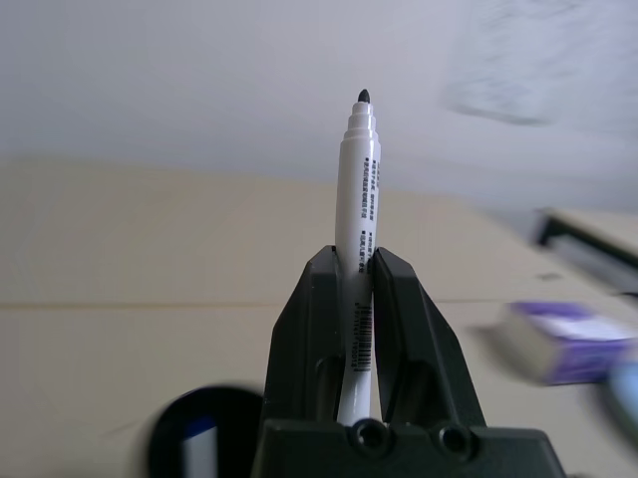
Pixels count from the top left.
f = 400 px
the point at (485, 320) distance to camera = 0.545 m
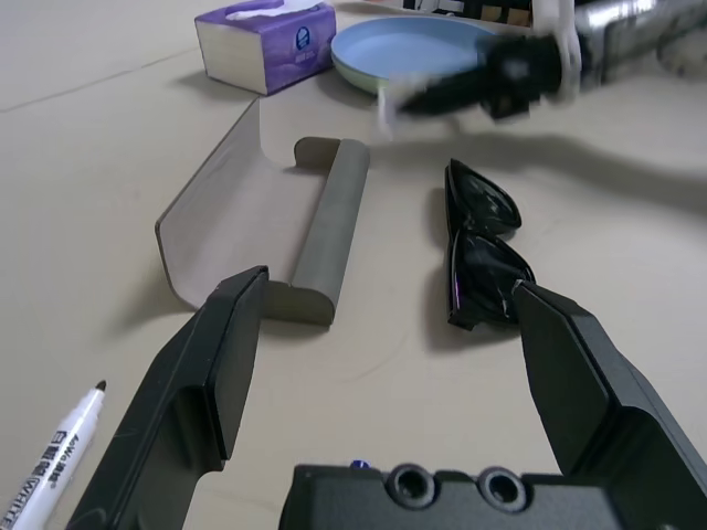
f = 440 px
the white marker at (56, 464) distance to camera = 0.163 m
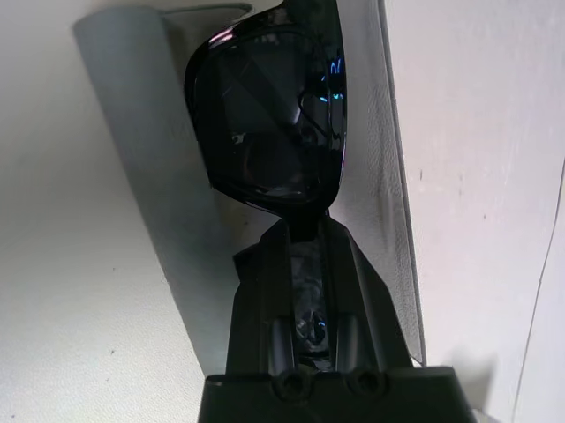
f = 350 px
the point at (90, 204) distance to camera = 0.118 m
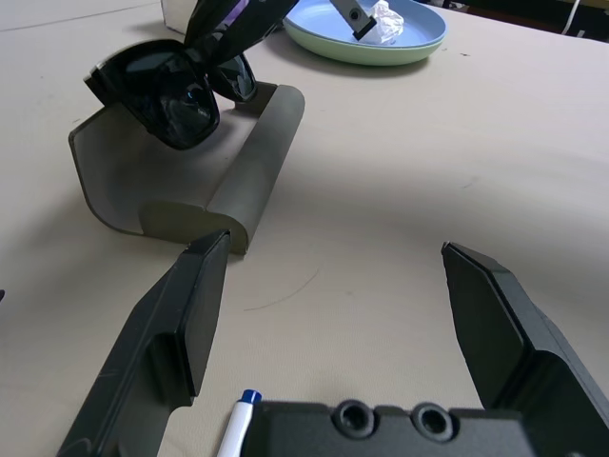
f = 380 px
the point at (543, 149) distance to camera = 0.305 m
